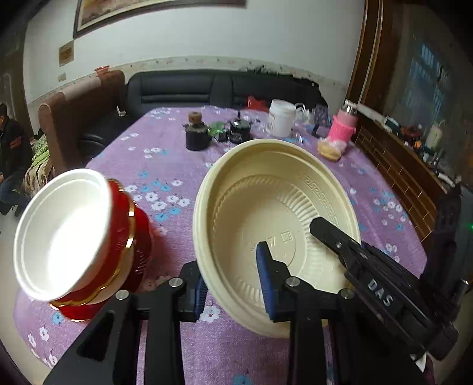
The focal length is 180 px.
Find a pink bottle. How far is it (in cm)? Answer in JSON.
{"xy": [343, 124], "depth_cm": 47.8}
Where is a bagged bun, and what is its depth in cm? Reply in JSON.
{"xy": [330, 150], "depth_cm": 49.2}
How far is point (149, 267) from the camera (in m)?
0.22
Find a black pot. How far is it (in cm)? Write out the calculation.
Location: (197, 135)
Edge pixels: (185, 132), (209, 129)
Size in pixels = √((209 - 185)² + (132 - 129)²) = 24 px
True size ≈ 5.8 cm
Depth = focal length × true size / size in pixels = 180 × 5.8 / 24 = 43.5 cm
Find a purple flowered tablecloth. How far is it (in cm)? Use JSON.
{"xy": [165, 166], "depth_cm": 38.2}
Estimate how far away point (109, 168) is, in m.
0.35
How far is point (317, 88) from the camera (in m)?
1.33
